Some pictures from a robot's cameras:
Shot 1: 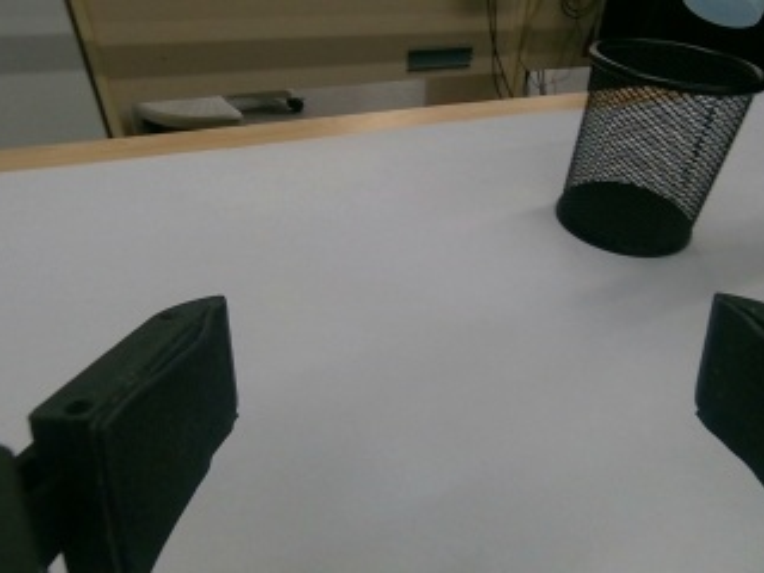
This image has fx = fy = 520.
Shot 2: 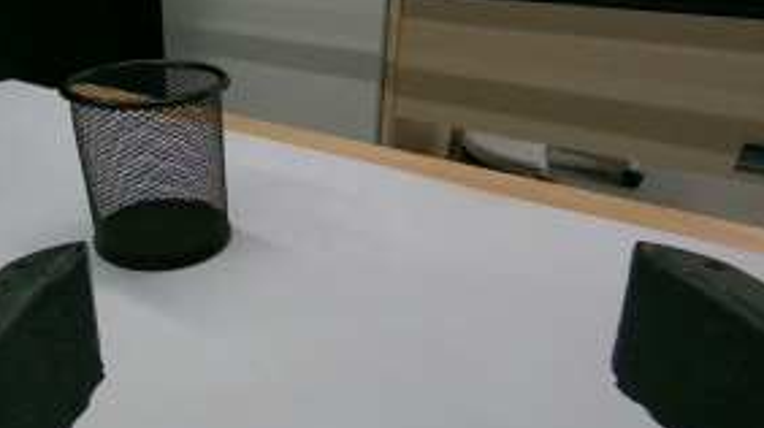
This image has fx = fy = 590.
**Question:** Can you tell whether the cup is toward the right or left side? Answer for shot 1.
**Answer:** Right.

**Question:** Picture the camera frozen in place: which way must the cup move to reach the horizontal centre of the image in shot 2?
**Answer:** Right.

